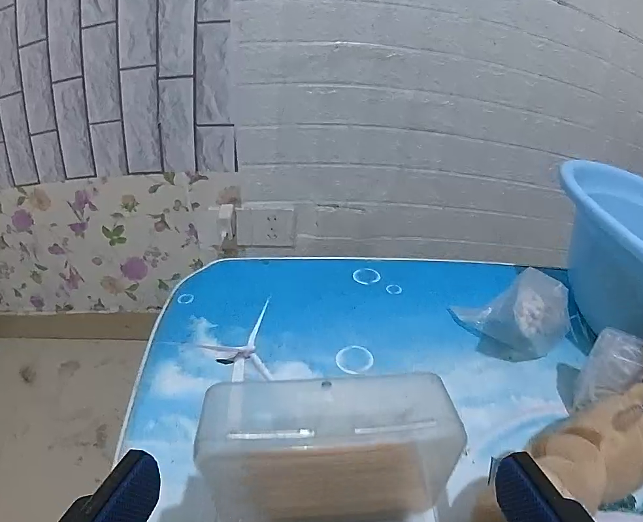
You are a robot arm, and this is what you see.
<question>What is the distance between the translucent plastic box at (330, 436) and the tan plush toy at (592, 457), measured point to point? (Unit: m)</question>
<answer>0.106</answer>
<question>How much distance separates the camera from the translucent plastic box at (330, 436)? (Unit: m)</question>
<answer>0.114</answer>
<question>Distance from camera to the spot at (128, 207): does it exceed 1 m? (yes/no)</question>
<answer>No.</answer>
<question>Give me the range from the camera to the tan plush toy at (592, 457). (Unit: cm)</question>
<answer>11.6</answer>
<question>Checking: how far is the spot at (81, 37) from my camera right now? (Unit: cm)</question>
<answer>54.5</answer>
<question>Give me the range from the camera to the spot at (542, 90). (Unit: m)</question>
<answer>0.624</answer>
